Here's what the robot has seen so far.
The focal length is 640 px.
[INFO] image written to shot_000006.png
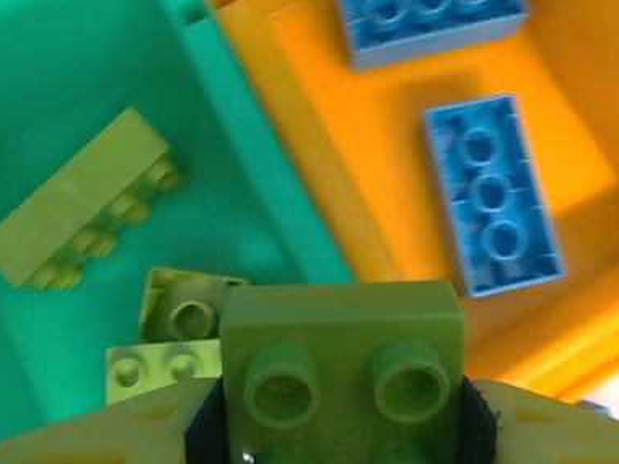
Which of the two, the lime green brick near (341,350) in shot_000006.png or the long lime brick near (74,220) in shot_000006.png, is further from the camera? the long lime brick
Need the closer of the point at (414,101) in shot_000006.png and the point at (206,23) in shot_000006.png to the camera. the point at (206,23) in shot_000006.png
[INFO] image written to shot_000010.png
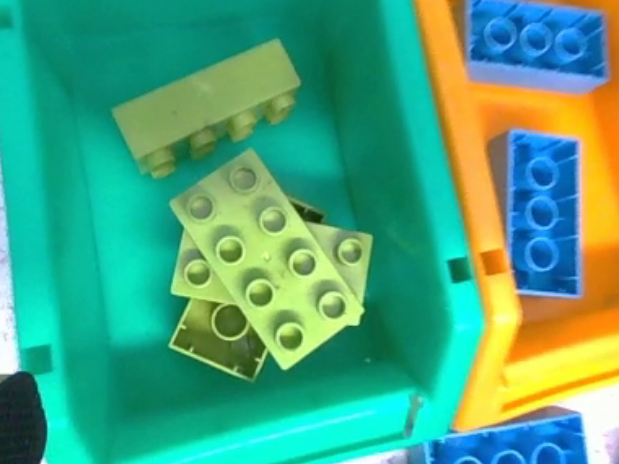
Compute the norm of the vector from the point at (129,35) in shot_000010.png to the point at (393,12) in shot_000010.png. 4.4 inches
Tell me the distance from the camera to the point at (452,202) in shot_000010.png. 7.1 inches
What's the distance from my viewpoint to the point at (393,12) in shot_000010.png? 7.3 inches
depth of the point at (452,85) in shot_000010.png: 7.2 inches
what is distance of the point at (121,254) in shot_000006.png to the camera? 9.0 inches
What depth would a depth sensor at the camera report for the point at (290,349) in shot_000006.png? 3.3 inches
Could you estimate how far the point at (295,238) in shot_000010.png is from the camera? 7.9 inches
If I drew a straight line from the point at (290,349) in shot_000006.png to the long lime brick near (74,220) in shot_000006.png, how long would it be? 5.4 inches
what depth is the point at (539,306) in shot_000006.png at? 8.7 inches
